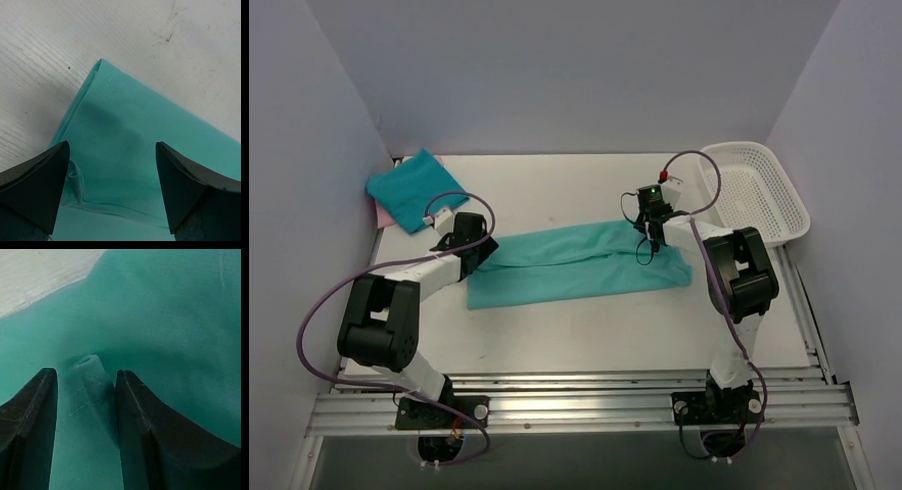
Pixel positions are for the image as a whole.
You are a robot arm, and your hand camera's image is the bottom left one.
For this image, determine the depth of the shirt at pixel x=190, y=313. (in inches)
5.5
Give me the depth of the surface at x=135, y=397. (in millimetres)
111
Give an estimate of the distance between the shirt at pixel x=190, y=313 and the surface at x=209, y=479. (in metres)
0.104
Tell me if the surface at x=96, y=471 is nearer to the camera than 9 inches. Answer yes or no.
yes
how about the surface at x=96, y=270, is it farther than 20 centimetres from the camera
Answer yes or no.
no
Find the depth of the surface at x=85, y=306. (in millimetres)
145
